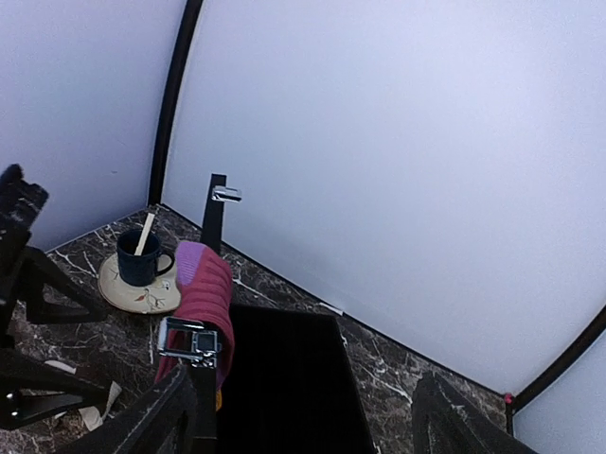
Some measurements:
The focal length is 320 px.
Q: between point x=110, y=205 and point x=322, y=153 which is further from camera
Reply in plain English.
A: Point x=110, y=205 is the farther one.
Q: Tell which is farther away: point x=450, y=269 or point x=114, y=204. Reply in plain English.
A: I think point x=114, y=204.
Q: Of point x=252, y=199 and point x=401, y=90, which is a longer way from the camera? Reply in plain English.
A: Farther: point x=252, y=199
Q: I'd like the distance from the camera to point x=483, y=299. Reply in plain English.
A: I'd estimate 25.1 inches.
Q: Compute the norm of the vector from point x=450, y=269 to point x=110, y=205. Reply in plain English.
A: I'd say 33.7 inches.
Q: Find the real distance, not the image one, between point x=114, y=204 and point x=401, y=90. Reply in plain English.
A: About 29.5 inches apart.
